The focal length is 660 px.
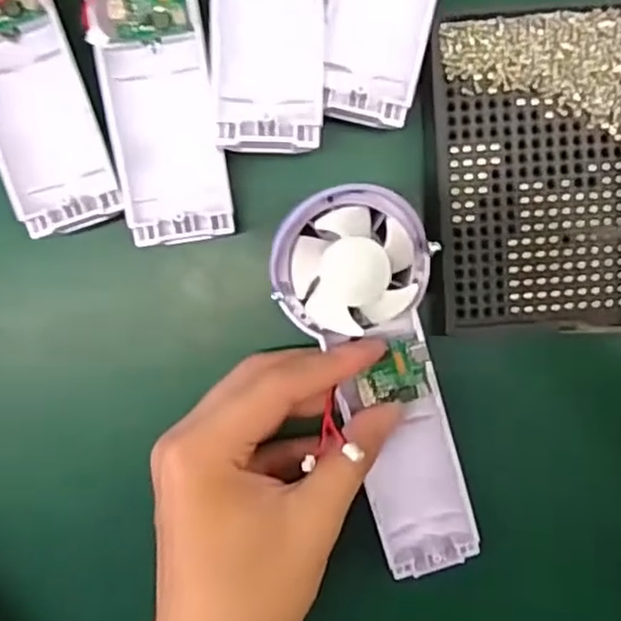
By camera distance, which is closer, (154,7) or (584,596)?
(154,7)

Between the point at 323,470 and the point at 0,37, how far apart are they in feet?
0.714

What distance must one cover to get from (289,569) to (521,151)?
19.6 centimetres

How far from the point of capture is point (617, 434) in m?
0.338

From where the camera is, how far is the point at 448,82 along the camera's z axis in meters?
0.279

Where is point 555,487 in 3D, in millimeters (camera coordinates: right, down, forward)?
(131, 95, 349)

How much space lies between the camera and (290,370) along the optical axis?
0.843 ft

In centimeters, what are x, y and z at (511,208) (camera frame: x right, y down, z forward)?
(8.7, -4.4, 28.4)

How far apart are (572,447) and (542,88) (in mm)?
186

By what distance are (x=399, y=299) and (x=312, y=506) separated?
86mm

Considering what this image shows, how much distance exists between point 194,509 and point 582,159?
0.214m

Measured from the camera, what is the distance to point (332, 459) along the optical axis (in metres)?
0.258

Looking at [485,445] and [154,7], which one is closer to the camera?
[154,7]

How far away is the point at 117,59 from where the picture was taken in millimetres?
265

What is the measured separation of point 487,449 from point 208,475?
0.620 ft

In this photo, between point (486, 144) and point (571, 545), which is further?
point (571, 545)

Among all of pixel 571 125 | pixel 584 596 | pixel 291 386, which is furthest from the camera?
pixel 584 596

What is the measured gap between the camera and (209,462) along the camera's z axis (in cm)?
23.0

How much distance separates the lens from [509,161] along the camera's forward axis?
0.283 metres

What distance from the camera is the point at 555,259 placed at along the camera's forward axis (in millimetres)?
286

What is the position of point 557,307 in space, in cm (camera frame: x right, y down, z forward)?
(10.9, -0.1, 28.8)

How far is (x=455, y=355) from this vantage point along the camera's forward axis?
364mm

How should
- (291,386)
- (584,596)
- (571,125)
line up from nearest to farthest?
(291,386), (571,125), (584,596)
